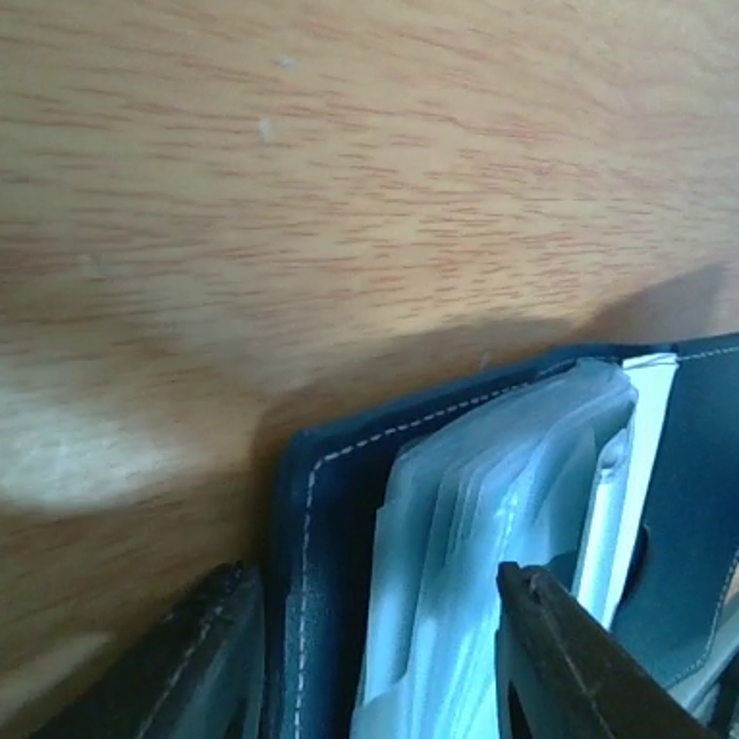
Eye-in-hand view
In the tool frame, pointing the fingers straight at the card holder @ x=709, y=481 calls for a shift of 3.1 in to the right and 1.4 in down.
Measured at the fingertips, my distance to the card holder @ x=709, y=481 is 4.5 in.
